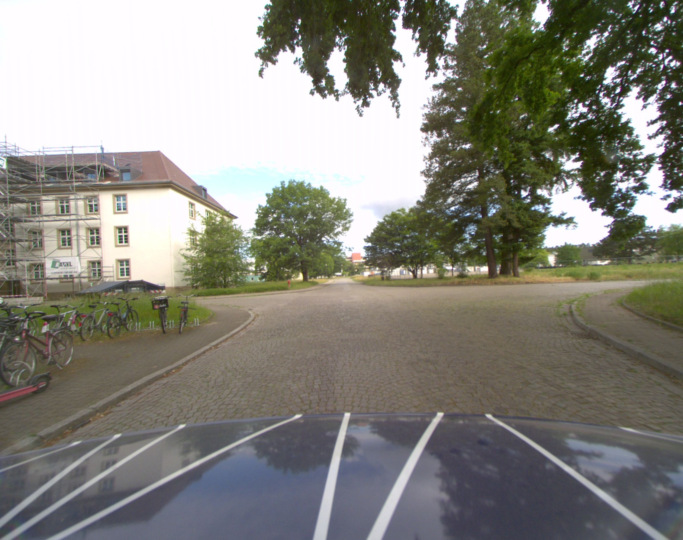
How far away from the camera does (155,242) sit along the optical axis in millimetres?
29743

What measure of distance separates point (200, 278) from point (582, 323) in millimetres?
29244

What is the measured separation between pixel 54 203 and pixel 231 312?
30.5m

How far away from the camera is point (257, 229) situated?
47562 mm

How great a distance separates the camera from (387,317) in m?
9.88

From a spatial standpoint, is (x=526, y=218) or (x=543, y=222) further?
(x=543, y=222)

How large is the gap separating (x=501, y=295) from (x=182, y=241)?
31.8 m

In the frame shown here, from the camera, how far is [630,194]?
8.70 m

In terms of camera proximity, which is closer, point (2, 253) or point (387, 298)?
point (387, 298)

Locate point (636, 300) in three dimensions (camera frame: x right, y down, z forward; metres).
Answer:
(10.50, 1.08, 9.51)

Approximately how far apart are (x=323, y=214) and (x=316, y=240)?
4.57 m

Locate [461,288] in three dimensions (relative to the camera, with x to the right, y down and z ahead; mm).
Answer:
(9965, 1552, 22599)

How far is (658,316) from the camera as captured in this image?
6850 millimetres

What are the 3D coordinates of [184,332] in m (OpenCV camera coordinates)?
(-5.10, 2.02, 9.01)

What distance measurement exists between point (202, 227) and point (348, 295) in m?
25.4

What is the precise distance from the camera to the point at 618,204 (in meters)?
8.45

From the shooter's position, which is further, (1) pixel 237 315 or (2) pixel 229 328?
(1) pixel 237 315

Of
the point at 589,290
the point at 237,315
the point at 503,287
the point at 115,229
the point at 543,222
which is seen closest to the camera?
the point at 237,315

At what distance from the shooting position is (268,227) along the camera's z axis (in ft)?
153

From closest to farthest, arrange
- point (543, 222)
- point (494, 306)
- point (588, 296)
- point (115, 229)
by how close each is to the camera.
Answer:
point (494, 306) → point (588, 296) → point (543, 222) → point (115, 229)

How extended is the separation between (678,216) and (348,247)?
146 ft

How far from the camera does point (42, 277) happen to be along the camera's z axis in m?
30.1

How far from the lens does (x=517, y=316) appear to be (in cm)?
923
